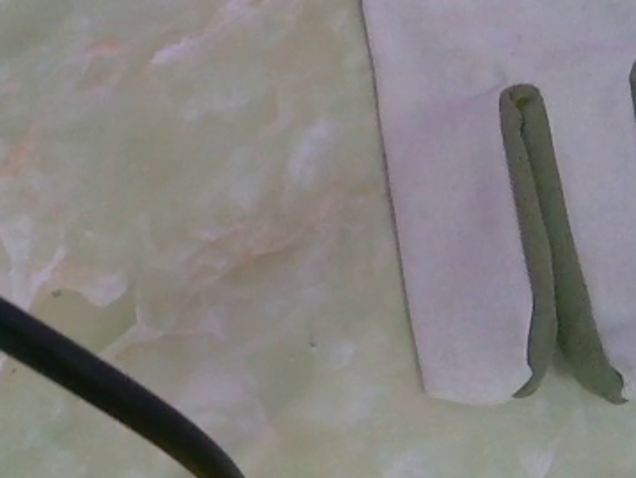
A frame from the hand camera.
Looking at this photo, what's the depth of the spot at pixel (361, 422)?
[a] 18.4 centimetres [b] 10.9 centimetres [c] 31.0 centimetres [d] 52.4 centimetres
[a]

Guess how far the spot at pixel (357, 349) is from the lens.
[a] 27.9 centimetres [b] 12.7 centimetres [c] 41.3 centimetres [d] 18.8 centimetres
[d]

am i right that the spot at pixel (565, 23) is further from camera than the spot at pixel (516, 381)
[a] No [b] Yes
[b]

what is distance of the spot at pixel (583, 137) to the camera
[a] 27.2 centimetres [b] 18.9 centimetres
[b]

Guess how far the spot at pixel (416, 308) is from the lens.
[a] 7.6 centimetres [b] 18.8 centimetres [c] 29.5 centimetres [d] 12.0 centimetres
[b]

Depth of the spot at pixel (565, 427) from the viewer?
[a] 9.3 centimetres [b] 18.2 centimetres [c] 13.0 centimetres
[b]

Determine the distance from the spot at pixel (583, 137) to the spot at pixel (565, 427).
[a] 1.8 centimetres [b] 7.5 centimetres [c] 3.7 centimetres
[b]

